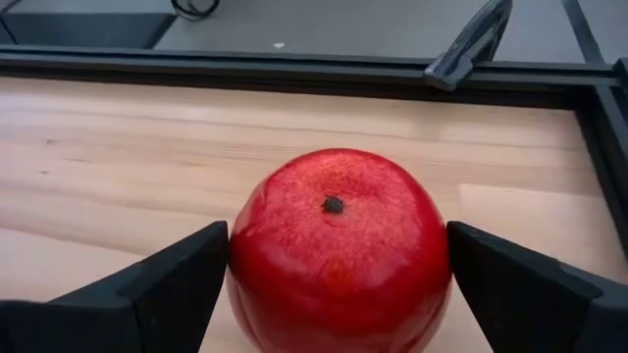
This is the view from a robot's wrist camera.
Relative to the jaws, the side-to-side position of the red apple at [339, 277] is 0.004 metres to the left.
